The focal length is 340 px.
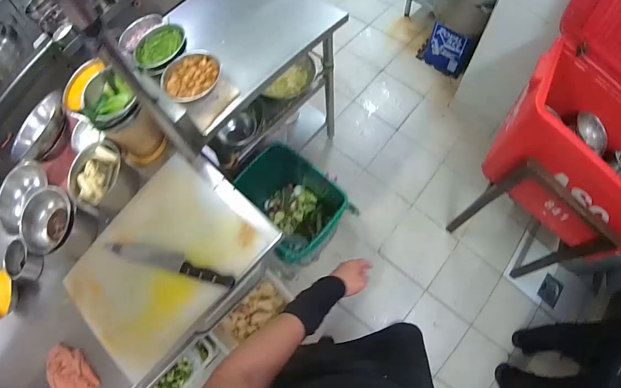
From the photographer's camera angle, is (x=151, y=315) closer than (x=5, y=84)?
Yes

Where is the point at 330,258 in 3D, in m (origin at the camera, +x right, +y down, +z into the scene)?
(0.094, 0.302, 1.565)

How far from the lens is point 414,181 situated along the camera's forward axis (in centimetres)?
172.7

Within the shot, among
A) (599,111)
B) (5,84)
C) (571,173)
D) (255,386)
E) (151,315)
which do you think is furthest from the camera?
(5,84)

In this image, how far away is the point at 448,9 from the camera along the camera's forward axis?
155.2 cm

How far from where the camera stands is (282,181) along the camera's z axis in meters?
1.491

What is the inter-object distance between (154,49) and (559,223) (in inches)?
60.01

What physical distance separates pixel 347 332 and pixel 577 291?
132.0cm

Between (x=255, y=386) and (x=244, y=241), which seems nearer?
(x=255, y=386)

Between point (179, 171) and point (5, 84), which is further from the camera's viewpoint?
point (5, 84)

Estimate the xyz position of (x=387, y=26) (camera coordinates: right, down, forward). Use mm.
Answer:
(553, -1187, 2176)

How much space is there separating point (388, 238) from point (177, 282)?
44.66 inches

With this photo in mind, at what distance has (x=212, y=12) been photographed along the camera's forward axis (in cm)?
106.7

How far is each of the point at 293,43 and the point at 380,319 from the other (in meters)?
1.207

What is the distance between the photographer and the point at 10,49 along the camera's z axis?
138.7cm

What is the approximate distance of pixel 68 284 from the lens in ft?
2.413

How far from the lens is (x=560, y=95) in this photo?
1071 millimetres

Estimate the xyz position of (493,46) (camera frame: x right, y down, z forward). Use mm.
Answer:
(859, -685, 1318)

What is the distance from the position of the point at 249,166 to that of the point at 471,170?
4.026 feet

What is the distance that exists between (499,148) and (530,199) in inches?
9.65

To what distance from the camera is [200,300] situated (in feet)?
2.351

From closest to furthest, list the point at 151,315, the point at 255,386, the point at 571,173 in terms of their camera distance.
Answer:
1. the point at 255,386
2. the point at 151,315
3. the point at 571,173

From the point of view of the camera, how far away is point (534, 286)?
4.828ft
